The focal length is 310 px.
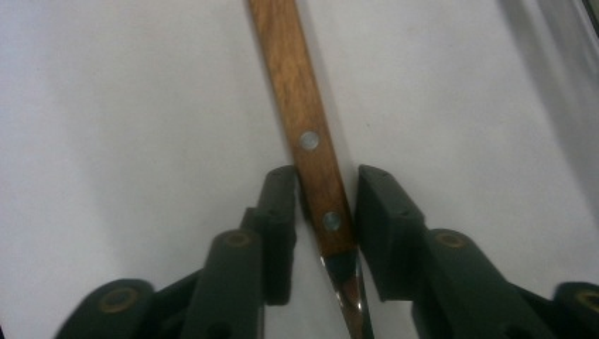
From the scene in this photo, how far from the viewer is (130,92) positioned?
0.118 meters

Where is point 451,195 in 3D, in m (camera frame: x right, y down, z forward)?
(0.055, 0.010, 0.111)

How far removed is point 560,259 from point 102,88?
182mm

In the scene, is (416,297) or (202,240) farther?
(202,240)

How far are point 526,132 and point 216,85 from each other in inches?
4.50

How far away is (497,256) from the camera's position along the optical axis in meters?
0.111

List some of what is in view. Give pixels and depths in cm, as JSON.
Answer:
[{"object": "brown riveted handle", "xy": [311, 133], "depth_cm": 10.2}]

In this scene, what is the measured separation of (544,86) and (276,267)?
0.372 feet

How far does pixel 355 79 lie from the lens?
0.113m

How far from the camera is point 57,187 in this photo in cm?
12.0

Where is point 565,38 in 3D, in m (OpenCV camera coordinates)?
(0.095, -0.046, 0.108)

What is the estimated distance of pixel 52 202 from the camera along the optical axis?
12.0 centimetres

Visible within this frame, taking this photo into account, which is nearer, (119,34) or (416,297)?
(416,297)

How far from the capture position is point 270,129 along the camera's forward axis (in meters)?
0.115

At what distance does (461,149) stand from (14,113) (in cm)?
17.2

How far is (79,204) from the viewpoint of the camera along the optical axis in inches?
4.70

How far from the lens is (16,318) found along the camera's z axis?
12.1 cm
